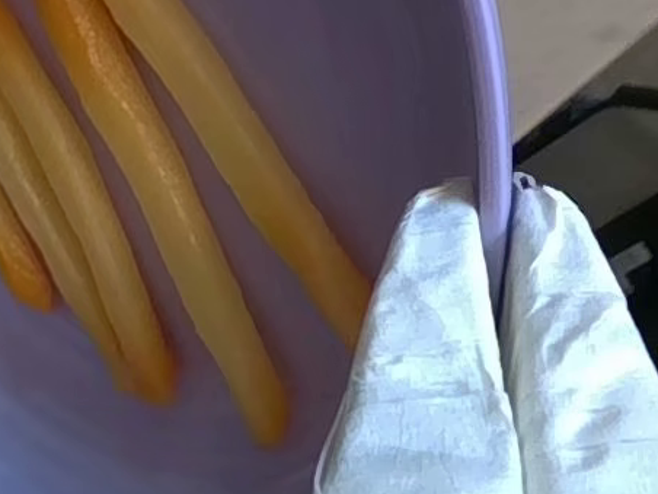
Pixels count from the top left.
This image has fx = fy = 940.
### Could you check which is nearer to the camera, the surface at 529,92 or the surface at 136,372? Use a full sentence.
Of the surface at 529,92 and the surface at 136,372, the one in front from the camera's view is the surface at 136,372.

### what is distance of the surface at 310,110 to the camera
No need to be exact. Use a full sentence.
Measured from the camera, the surface at 310,110 is 167mm away.

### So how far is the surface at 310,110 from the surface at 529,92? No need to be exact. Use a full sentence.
Going straight from the surface at 310,110 to the surface at 529,92 covers 143mm.

